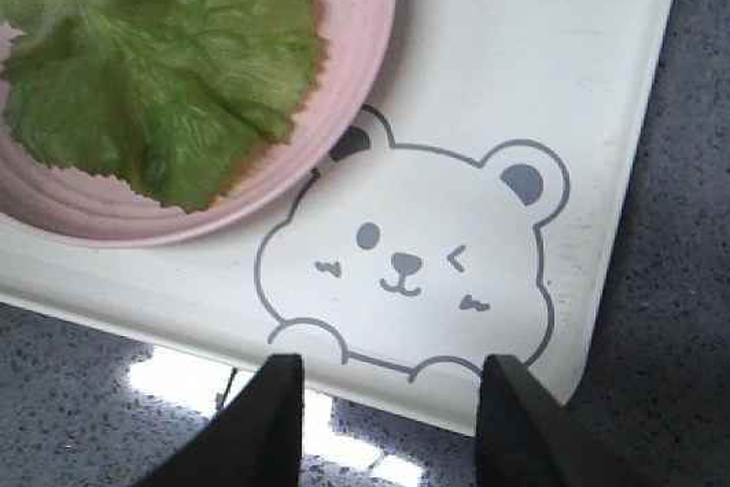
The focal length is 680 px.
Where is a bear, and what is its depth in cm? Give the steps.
Position in the image: (405, 253)
Edges: (282, 220), (542, 275)
Apparent size = sqrt((542 - 282)**2 + (275 - 220)**2) = 266 px
True size ~ 10.2 cm
Depth = focal length * true size / apparent size = 680 * 10.2 / 266 = 26.1 cm
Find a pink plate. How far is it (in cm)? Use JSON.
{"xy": [73, 207], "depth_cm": 26.5}
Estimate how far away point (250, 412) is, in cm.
9.2
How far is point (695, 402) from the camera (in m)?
0.240
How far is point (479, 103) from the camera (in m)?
0.264
